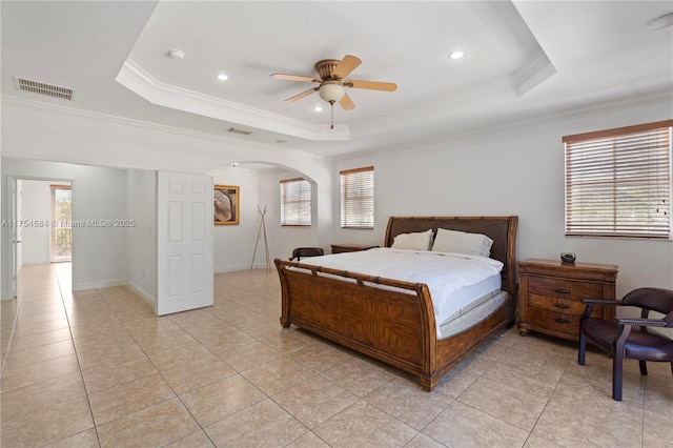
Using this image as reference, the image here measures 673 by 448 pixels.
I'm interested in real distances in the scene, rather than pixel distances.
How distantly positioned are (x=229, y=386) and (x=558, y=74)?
3.87 meters

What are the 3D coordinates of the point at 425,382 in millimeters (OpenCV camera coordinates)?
(694, 1236, 2422)

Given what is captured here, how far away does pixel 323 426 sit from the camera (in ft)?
6.59

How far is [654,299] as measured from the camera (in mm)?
2645

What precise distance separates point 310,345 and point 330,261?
917 mm

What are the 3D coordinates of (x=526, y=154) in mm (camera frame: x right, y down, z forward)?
(2470, -910, 4035)

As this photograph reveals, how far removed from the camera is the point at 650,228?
323 centimetres

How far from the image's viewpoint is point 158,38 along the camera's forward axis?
2.49m

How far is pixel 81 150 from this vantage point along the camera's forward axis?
3592 millimetres

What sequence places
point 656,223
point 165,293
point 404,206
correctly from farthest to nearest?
point 404,206, point 165,293, point 656,223

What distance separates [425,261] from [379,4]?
2441 millimetres

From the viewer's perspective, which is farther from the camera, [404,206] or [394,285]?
[404,206]

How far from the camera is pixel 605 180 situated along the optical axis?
3490 mm

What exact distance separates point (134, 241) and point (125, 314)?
187cm

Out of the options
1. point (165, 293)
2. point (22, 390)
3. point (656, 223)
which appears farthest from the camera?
point (165, 293)

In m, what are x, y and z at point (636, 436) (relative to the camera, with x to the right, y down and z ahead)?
(1.84, 1.31, 1.90)

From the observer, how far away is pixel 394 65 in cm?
299

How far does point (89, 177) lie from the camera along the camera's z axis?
5914 mm

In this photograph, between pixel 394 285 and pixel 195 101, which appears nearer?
pixel 394 285

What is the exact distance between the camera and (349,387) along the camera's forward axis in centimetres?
248

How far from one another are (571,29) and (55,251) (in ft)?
42.0

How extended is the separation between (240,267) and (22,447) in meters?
6.22

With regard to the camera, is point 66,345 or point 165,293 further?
point 165,293
